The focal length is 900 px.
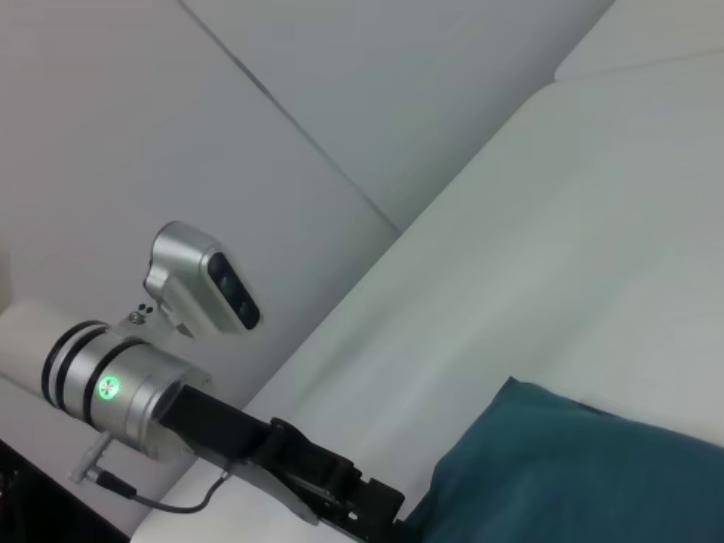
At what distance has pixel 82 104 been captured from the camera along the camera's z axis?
82.6cm

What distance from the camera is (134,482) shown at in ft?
2.851

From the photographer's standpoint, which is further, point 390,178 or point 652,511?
point 390,178

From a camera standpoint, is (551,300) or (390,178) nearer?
(551,300)

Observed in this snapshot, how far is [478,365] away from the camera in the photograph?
1.972 ft

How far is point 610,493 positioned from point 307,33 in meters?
0.614

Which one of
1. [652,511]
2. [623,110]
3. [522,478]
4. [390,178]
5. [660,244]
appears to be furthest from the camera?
[390,178]

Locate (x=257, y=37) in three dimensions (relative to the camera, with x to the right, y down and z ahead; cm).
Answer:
(-10.1, -22.6, 87.2)

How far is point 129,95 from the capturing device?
2.757ft

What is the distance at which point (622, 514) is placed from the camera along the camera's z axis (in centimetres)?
38.6

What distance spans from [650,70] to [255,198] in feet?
1.282

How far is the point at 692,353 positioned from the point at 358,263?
20.81 inches

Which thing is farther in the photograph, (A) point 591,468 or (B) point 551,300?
(B) point 551,300

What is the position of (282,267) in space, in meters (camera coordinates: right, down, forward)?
(-0.081, -0.004, 0.918)

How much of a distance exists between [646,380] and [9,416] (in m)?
0.594

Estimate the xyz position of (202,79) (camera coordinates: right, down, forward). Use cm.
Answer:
(-15.1, -18.3, 86.1)

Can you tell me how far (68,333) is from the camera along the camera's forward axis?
56.5 cm

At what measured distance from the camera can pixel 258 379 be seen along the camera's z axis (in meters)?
0.920

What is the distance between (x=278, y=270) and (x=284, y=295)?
2.7 centimetres

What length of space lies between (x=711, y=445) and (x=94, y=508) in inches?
25.01

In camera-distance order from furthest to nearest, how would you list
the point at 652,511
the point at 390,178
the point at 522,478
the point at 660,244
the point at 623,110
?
the point at 390,178 > the point at 623,110 > the point at 660,244 > the point at 522,478 > the point at 652,511

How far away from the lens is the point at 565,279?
0.600 m

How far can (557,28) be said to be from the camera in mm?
970
